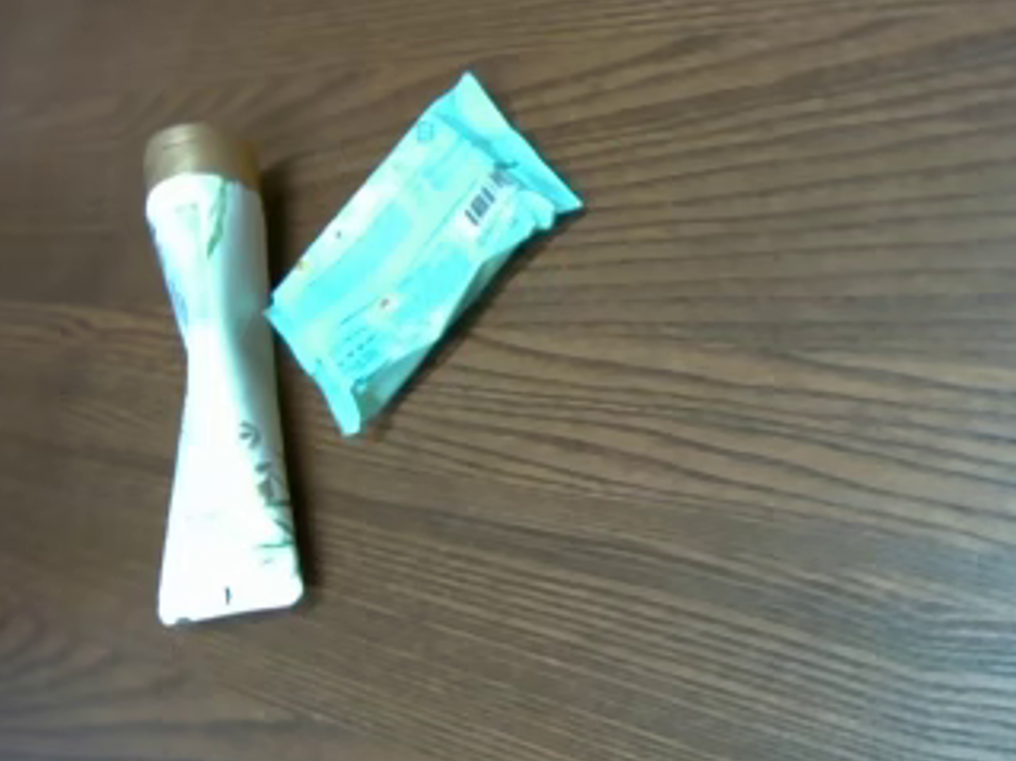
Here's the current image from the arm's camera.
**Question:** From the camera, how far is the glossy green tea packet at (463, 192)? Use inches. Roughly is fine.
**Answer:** 16

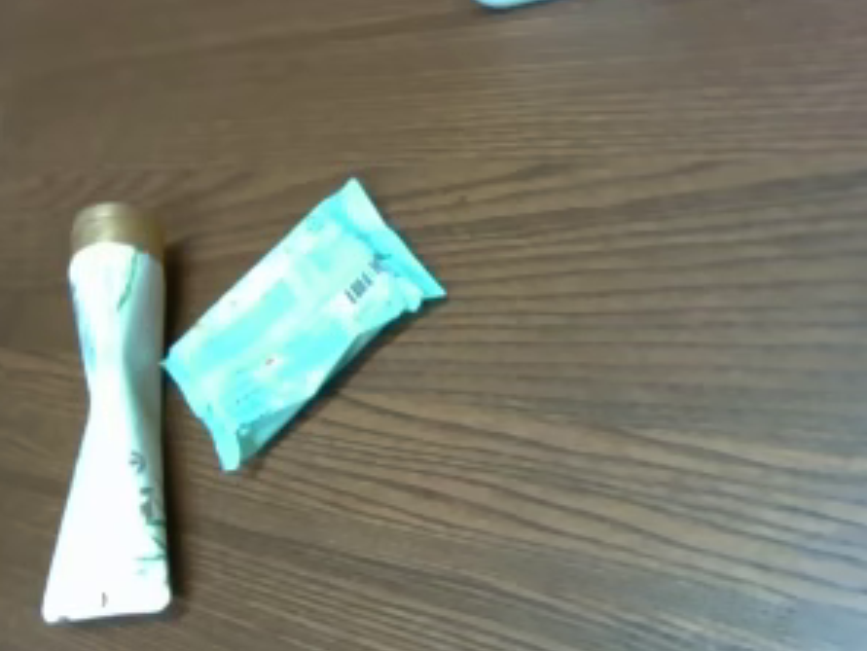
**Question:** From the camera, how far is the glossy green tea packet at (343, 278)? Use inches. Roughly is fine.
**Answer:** 17

